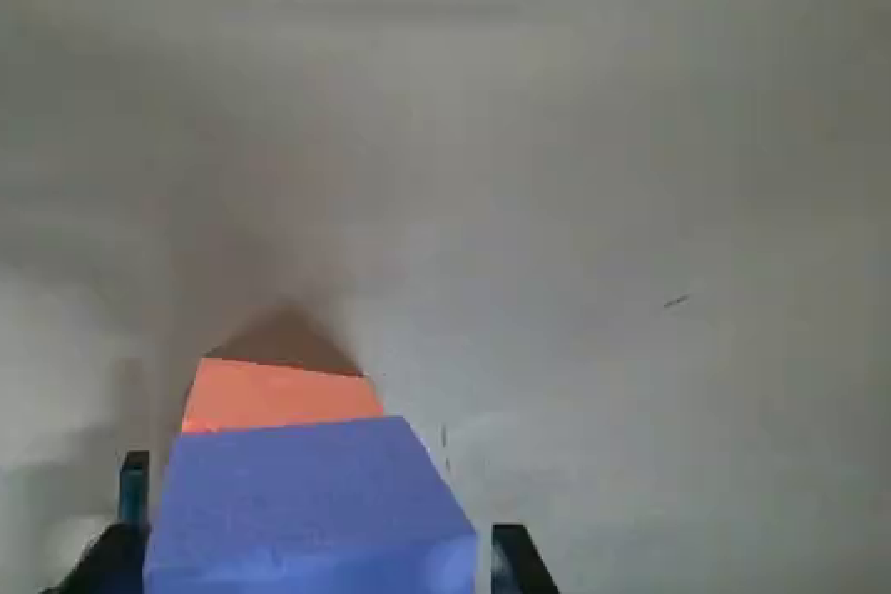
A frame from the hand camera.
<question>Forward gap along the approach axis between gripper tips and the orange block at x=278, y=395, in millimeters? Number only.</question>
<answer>48</answer>
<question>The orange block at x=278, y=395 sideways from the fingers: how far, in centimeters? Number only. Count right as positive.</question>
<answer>-1.6</answer>
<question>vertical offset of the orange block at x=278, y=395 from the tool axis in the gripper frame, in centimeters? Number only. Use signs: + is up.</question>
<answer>2.2</answer>
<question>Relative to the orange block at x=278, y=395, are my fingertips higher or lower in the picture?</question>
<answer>lower</answer>
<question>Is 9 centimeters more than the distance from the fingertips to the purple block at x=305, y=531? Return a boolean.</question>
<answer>true</answer>
